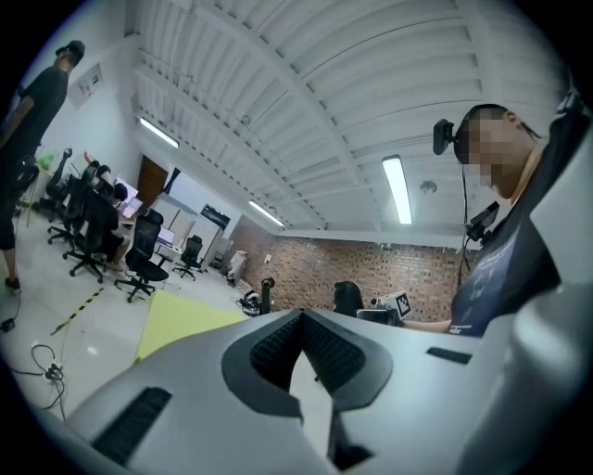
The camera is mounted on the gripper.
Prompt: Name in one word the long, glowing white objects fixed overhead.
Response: Lights

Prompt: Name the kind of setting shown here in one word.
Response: Office

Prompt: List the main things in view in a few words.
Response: People, office chairs, ceiling lights, brick wall, gripper

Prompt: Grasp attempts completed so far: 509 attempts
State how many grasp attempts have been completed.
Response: So far, 509 grasp attempts have been completed.

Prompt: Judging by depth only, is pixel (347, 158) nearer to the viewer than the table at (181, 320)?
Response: no

